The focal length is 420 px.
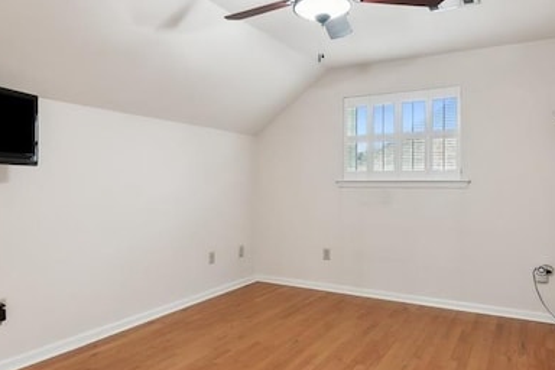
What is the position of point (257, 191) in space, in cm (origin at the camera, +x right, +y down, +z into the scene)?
(-24, 8, 533)

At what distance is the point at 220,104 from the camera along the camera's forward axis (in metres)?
4.32

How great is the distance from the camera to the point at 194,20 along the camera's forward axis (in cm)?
311

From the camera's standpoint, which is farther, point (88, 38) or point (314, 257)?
point (314, 257)

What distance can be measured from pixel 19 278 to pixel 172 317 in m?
1.40

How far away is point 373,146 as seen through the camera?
181 inches

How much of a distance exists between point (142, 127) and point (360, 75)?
2.41 metres

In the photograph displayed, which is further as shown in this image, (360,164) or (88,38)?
(360,164)

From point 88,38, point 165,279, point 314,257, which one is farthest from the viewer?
point 314,257

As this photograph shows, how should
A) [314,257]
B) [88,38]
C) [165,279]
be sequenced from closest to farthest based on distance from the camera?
[88,38] < [165,279] < [314,257]

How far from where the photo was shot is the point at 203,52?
11.5 feet

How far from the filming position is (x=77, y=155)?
3286 millimetres

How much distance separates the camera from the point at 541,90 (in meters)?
3.73

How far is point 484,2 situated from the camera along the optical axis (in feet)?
9.67

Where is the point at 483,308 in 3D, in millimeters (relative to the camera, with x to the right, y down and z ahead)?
(1958, 1171, 3943)

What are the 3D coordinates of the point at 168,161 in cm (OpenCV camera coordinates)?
(-106, -24, 410)

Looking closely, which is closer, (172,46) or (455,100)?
(172,46)

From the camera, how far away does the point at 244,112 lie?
468 cm

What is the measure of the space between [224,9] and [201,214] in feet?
7.14

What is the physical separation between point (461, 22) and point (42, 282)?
12.4 feet

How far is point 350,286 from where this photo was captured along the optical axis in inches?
184

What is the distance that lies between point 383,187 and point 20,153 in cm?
331

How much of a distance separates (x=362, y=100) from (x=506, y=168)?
5.35 feet
